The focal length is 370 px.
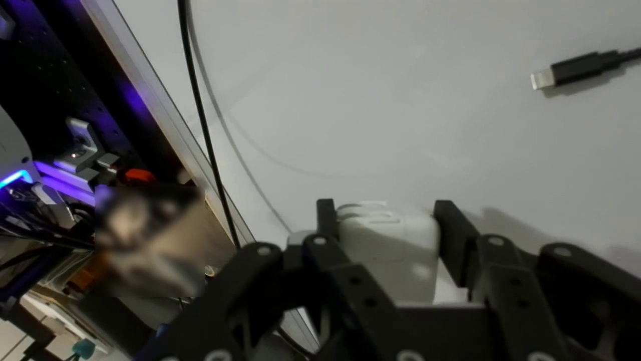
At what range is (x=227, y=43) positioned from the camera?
19.9 cm

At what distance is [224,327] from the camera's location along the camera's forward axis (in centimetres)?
8.6

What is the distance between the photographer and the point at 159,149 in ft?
1.20

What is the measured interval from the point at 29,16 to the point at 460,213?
37.7 cm

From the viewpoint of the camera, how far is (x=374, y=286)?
0.310 ft

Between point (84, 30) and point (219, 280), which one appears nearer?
point (219, 280)

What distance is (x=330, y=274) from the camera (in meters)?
0.10

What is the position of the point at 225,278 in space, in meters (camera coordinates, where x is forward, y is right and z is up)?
(0.104, -0.027, -0.027)

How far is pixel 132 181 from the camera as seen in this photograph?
0.40 metres

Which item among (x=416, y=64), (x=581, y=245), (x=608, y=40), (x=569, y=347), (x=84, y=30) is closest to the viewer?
(x=569, y=347)

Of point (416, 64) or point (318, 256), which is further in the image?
point (416, 64)

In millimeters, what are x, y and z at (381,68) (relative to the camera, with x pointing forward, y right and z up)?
(171, 28, 53)

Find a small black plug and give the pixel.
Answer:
[584,68]

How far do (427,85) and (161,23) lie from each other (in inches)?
6.07

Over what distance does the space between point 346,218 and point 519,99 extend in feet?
0.29

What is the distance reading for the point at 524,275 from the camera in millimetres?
100

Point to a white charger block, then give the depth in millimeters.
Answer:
(400,241), 150 millimeters

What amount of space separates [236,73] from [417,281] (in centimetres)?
14.8

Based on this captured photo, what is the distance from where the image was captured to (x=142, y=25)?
21.8cm
